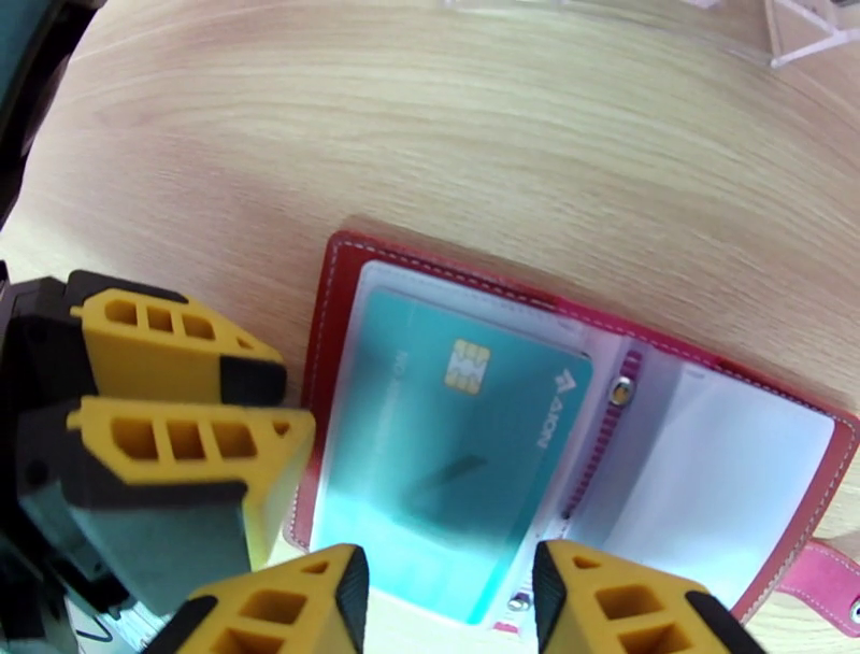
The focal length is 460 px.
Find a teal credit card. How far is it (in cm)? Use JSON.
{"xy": [455, 414], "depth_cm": 10.6}
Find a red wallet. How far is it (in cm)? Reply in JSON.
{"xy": [350, 251], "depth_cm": 11.5}
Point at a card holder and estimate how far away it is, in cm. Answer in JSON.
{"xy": [688, 466], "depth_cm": 9.8}
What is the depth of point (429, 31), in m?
0.098
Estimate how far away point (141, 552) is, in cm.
6.2
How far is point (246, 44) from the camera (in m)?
0.113
